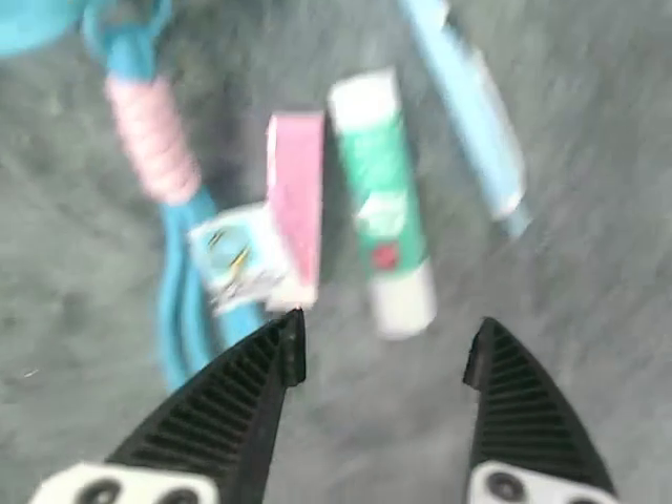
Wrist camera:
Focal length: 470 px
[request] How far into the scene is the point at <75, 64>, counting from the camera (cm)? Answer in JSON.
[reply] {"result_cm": 14.1}
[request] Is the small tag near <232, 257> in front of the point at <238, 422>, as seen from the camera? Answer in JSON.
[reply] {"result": false}
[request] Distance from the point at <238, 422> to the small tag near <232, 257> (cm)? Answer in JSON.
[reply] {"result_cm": 6.7}
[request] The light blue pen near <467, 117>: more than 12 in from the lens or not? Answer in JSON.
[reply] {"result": false}
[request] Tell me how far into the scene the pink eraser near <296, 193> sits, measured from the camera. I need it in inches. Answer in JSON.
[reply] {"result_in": 5.7}
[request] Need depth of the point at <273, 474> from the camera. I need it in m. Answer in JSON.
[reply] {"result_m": 0.189}
